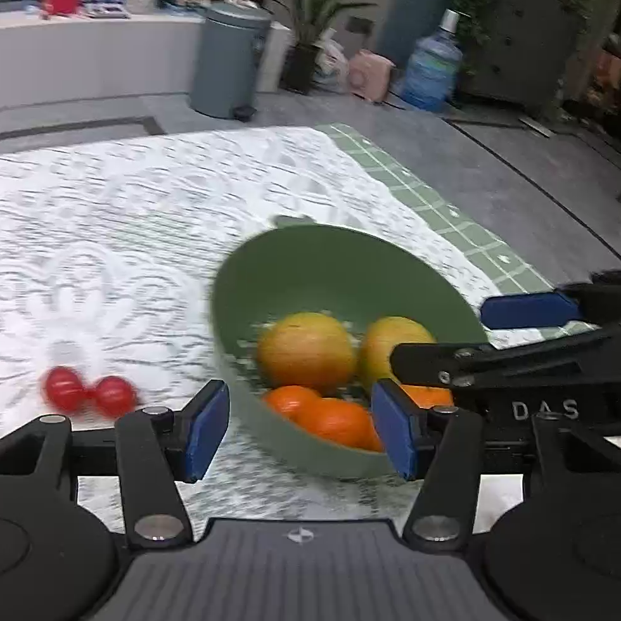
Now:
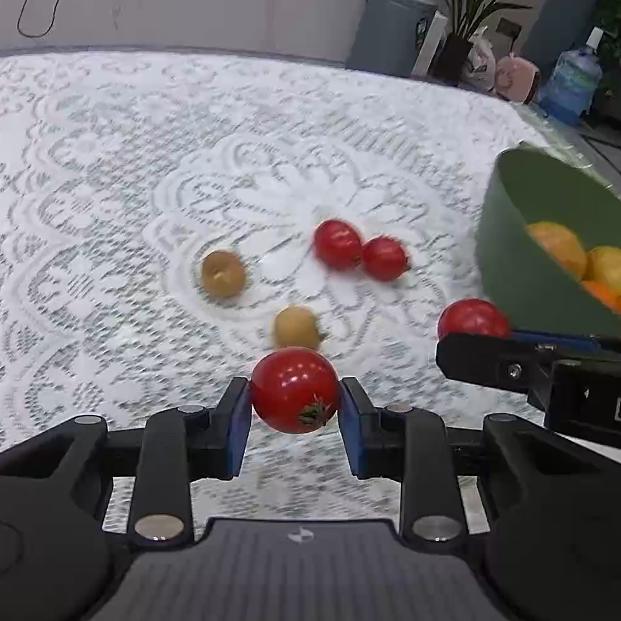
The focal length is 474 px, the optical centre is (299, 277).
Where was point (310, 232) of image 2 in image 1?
[47, 375]
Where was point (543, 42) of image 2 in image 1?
[395, 34]
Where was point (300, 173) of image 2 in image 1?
[48, 300]
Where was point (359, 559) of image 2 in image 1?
on the gripper
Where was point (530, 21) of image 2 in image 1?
[380, 15]
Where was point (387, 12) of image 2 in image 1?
[224, 34]
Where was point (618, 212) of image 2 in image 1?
[408, 269]
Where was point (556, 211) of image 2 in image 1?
[333, 281]
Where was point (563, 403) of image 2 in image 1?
on the gripper
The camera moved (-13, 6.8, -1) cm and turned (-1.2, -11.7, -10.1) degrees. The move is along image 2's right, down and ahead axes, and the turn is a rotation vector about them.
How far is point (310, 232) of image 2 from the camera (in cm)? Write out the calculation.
Same point in image 1: (47, 375)
Lens distortion: too large to triangulate
Depth ≈ 33.5 cm
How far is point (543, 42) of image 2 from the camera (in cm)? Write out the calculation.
Same point in image 1: (395, 34)
Lens distortion: too large to triangulate
Depth ≈ 219.0 cm
